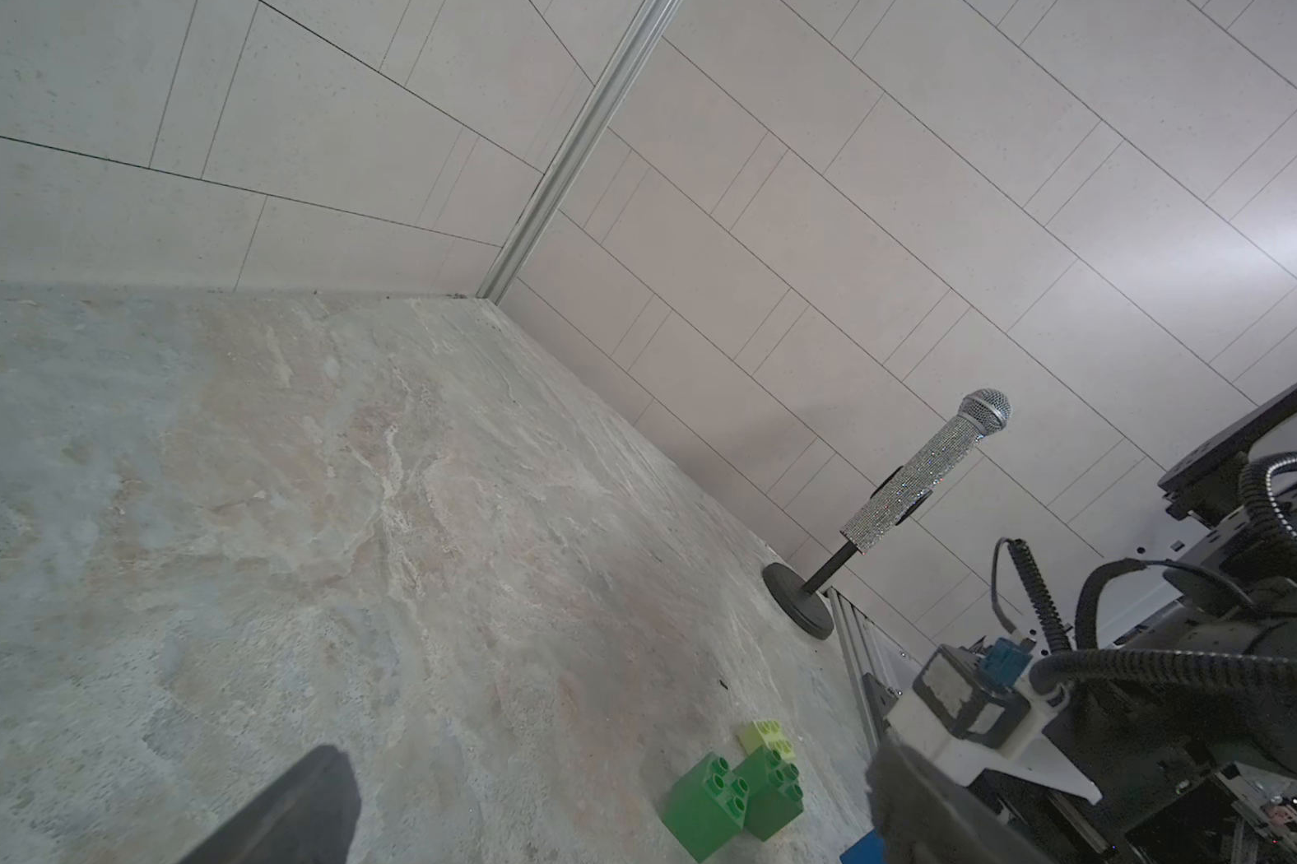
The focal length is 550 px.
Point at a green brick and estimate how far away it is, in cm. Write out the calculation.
Pixel: (708, 800)
Opposite edges: (673, 834), (739, 779)
Size in pixels = √((739 − 673)² + (834 − 779)²) = 86 px
True size ≈ 4.8 cm
Depth = focal length × true size ÷ size in pixels = 550 × 4.8 ÷ 86 = 30.7 cm
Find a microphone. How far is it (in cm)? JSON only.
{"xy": [982, 415], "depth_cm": 60.0}
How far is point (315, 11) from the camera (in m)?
0.383
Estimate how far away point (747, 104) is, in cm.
75.2
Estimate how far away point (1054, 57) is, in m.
0.670
